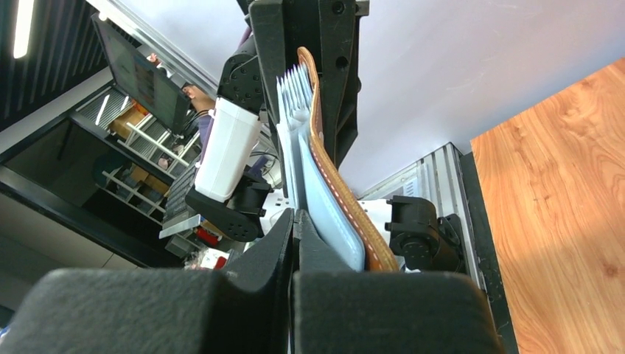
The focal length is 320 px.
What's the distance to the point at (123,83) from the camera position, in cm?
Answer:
75.4
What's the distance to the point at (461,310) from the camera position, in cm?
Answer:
3.1
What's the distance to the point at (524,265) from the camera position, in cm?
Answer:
42.4
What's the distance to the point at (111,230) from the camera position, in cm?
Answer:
377.3
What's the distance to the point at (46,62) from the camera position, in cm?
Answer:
339.1
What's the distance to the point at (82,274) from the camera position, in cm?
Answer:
3.4
